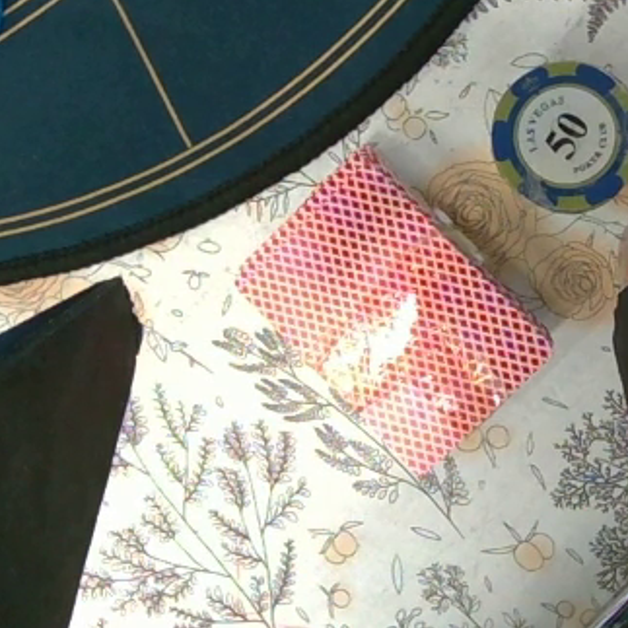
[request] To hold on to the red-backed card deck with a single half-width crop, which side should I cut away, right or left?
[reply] left
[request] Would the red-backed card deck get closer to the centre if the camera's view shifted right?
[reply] yes
